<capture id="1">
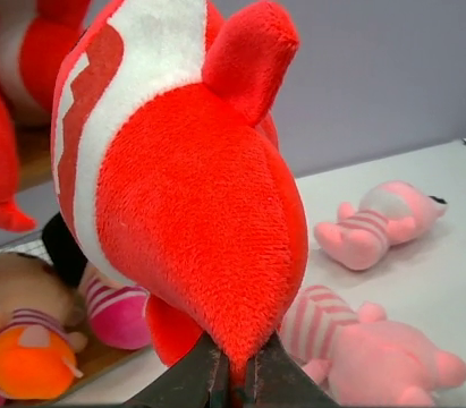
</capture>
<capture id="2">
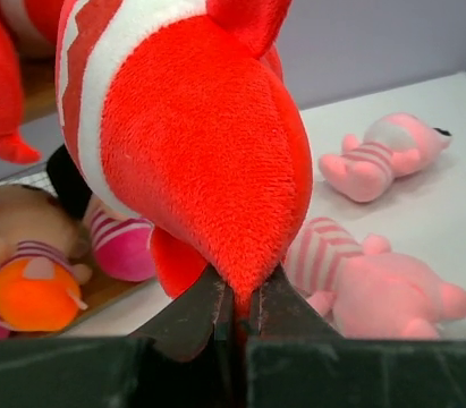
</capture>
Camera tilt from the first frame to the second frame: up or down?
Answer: down
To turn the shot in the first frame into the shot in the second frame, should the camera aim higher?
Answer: no
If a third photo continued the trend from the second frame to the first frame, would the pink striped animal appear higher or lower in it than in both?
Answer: lower
